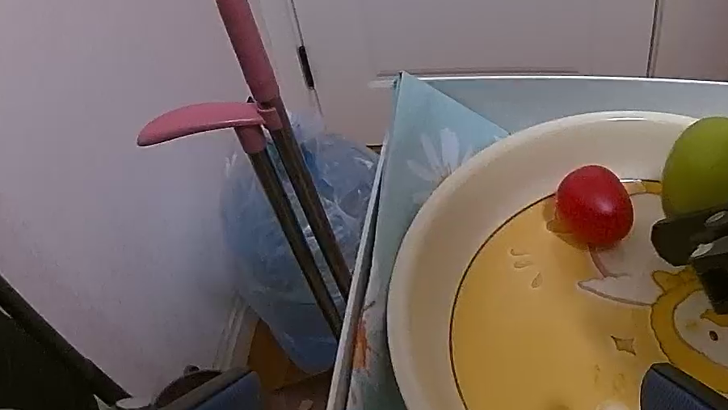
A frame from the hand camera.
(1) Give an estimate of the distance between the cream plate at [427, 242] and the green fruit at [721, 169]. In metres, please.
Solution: 0.113
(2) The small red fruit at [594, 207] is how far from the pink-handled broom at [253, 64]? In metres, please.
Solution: 0.266
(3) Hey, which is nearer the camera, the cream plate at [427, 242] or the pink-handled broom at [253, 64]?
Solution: cream plate
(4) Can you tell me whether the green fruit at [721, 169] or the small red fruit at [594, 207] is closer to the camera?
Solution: green fruit
